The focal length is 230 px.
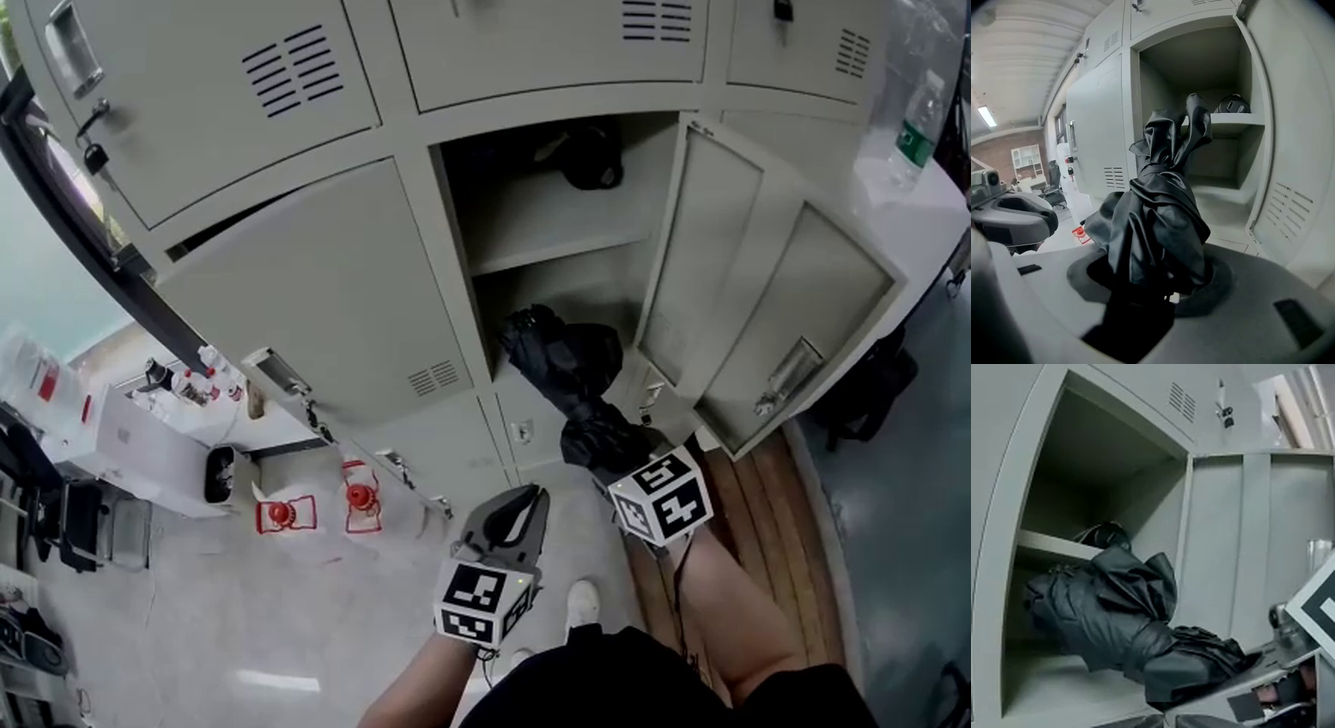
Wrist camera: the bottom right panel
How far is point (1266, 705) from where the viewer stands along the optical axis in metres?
0.119

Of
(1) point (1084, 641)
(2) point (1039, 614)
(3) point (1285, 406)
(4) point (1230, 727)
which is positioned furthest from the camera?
(3) point (1285, 406)

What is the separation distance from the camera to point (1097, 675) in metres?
0.356

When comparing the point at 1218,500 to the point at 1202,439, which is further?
the point at 1202,439

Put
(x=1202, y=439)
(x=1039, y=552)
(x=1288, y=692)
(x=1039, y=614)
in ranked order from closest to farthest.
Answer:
(x=1288, y=692) < (x=1039, y=614) < (x=1039, y=552) < (x=1202, y=439)

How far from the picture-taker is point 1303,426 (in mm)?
4238

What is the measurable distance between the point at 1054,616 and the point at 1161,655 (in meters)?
0.114

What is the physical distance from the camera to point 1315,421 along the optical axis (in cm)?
422.5

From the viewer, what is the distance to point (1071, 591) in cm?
21.6

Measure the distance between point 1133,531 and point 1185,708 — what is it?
0.421m

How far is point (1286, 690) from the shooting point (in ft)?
0.380

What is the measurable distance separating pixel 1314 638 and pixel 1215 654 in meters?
0.082

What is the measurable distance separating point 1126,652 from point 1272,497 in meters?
0.320

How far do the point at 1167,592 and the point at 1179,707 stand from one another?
0.119m

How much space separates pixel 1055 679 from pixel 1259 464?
47.8 cm

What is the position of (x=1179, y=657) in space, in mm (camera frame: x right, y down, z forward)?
(20, 82, 157)

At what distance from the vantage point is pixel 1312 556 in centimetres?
30.2

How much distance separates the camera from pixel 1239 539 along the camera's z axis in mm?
349

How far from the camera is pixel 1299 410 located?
3.994m

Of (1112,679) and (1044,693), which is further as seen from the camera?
(1112,679)

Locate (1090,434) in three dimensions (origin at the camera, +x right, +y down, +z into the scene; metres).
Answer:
(-0.107, -0.198, 0.401)

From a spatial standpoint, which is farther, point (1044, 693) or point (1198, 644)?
point (1044, 693)

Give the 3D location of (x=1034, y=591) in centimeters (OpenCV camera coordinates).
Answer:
(-12.5, 4.3, 22.6)
